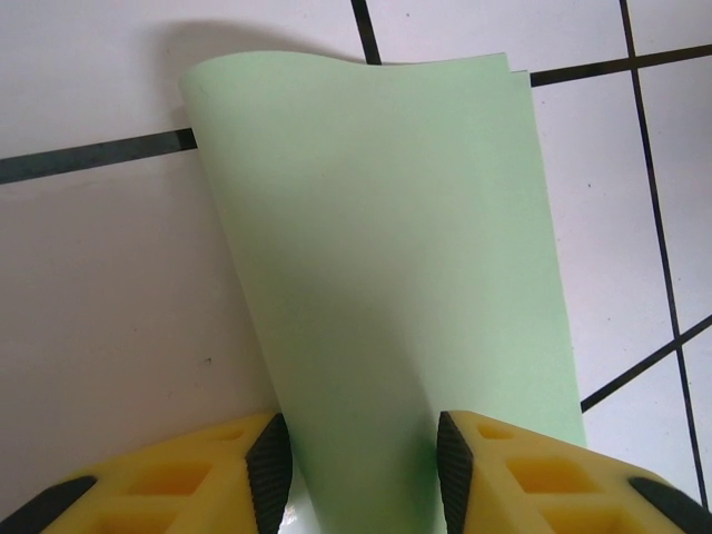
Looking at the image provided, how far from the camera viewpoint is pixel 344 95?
0.095 metres

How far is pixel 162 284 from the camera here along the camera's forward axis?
83 mm

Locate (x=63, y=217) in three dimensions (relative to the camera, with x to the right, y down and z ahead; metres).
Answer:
(-0.050, -0.009, 0.075)

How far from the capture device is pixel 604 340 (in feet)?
0.462

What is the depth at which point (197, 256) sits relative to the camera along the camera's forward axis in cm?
8.5

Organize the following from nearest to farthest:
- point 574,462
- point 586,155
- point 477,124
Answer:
point 574,462
point 477,124
point 586,155

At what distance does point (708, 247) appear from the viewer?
168 mm

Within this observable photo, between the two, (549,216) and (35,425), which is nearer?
(35,425)

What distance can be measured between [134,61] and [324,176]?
0.134ft

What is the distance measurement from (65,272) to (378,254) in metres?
0.061

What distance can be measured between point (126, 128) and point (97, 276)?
0.090 ft

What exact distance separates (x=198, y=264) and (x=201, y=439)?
32 millimetres

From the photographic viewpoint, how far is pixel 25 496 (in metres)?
0.074

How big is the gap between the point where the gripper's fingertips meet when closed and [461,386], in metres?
0.030

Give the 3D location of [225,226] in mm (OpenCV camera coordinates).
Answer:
(-25, -9, 87)

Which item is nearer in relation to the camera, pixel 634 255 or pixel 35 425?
pixel 35 425

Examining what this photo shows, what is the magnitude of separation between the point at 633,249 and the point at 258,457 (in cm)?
13.7

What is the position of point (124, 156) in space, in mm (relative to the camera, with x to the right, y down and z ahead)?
(-42, -21, 79)

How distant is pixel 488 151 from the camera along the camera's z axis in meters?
0.114

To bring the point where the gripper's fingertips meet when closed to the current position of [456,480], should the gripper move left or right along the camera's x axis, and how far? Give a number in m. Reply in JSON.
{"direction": "right", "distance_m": 0.017}

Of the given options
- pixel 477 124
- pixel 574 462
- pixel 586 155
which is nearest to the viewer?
pixel 574 462

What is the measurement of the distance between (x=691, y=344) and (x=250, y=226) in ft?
0.559

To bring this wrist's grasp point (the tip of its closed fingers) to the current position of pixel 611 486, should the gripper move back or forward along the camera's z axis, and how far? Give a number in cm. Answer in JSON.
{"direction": "back", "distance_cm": 3.4}

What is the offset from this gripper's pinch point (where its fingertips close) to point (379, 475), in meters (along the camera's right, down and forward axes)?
(0.004, 0.011, 0.003)

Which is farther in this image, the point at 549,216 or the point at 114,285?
the point at 549,216

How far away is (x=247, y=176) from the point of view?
0.282 feet

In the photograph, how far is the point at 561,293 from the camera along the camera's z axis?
0.129 metres
